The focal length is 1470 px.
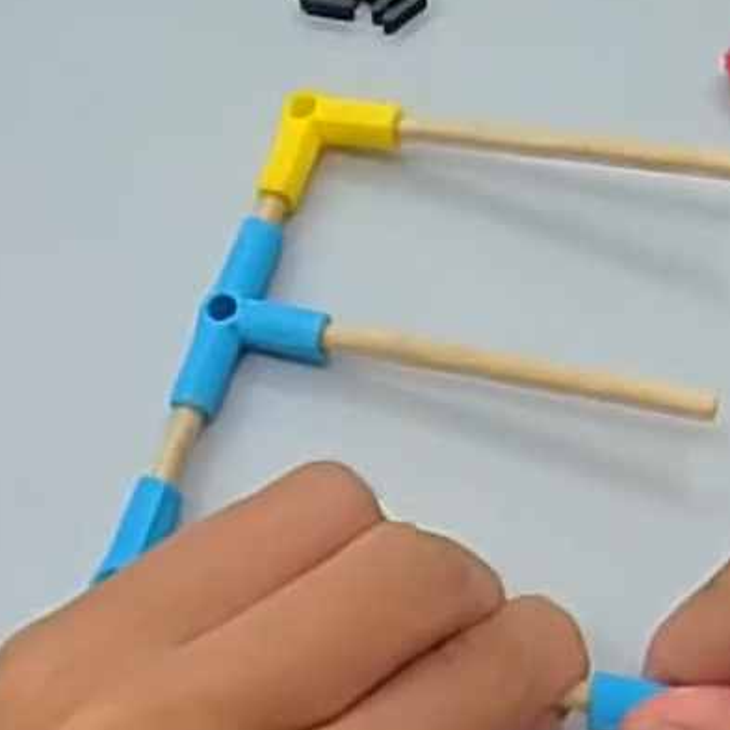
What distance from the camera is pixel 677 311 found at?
285 millimetres

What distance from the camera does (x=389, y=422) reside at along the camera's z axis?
0.281m

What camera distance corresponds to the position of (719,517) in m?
0.262

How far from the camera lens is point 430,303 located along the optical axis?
0.292 metres

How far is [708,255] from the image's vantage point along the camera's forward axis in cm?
29.0

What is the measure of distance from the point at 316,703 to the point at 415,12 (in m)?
0.172

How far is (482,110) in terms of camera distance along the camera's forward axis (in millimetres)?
308

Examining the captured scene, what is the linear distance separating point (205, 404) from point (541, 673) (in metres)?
0.088

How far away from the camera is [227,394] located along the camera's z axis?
11.13 inches

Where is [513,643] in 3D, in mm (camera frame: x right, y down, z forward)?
(22, 41, 222)

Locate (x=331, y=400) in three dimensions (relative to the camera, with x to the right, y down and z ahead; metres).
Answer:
(-0.006, 0.006, 0.282)

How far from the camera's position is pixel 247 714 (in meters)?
0.192

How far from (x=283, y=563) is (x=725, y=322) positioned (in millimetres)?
112

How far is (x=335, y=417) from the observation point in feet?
0.919

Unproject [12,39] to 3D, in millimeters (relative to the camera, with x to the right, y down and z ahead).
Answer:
(-78, -72, 326)
